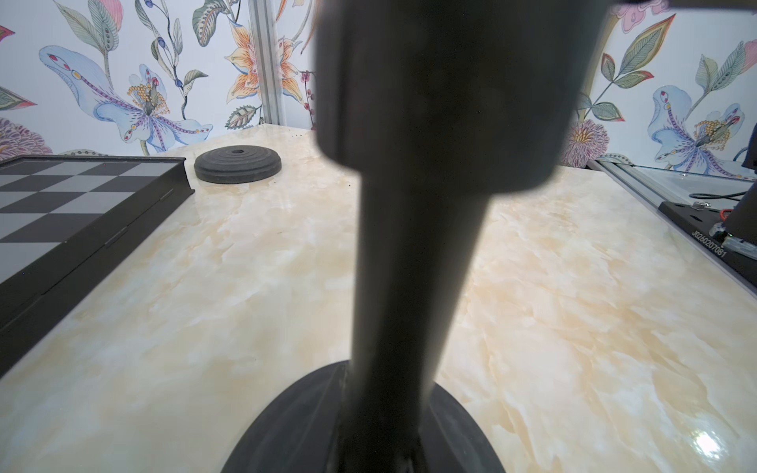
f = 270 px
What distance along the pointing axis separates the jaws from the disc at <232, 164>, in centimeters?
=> About 28.3cm.
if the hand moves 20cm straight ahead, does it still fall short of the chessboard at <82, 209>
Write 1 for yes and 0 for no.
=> 0
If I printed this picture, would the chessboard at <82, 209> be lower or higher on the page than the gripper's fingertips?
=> The chessboard at <82, 209> is higher in the picture.
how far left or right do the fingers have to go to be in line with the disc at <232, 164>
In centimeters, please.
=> Roughly 18.5cm left.
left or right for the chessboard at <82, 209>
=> Looks like left.
